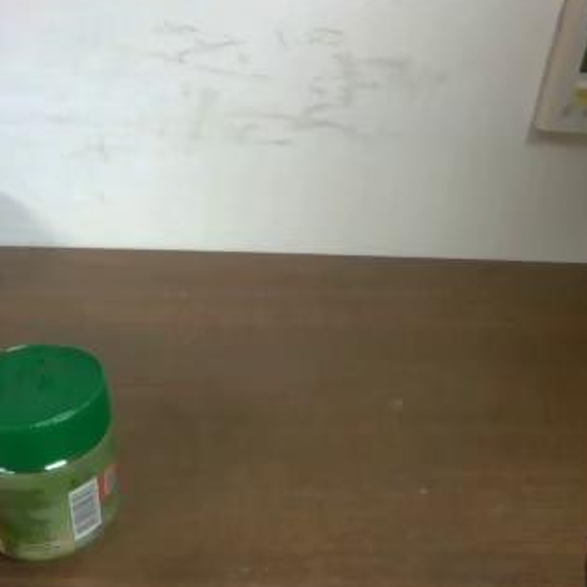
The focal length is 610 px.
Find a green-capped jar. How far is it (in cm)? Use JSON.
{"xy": [32, 394], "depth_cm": 26.5}
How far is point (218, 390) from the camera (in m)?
0.418
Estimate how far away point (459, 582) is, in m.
0.294
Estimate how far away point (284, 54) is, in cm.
55.2
